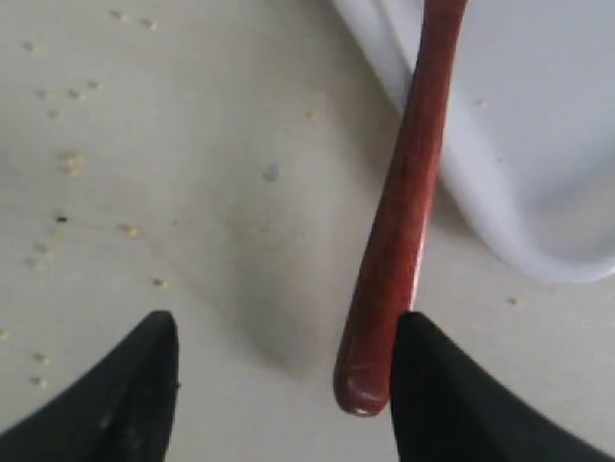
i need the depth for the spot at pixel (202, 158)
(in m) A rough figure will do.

around 0.14 m

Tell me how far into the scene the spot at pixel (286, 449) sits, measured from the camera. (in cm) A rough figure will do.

around 16 cm

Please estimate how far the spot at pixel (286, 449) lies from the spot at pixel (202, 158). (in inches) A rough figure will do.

around 3 in

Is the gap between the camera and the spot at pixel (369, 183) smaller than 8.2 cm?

no

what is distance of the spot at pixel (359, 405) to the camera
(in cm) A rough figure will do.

around 13 cm

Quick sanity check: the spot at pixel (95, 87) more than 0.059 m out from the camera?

yes

